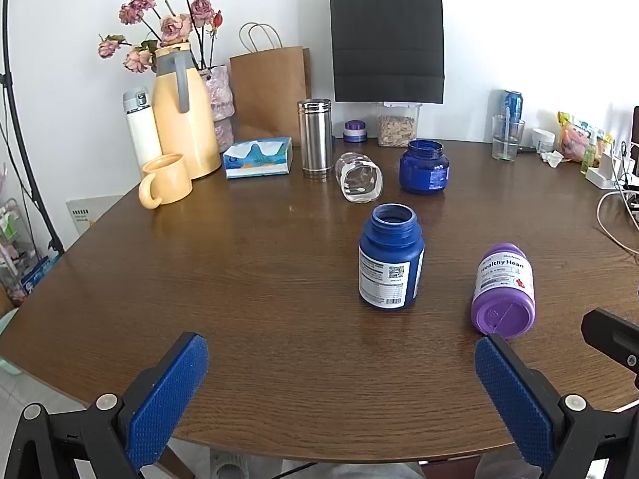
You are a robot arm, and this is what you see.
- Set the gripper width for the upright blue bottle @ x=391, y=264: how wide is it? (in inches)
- approx. 2.4 in
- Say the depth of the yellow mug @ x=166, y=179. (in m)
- approx. 0.521 m
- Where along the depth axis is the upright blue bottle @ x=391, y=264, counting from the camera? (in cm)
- approx. 27.8 cm
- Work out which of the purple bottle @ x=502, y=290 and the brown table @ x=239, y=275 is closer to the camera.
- the purple bottle
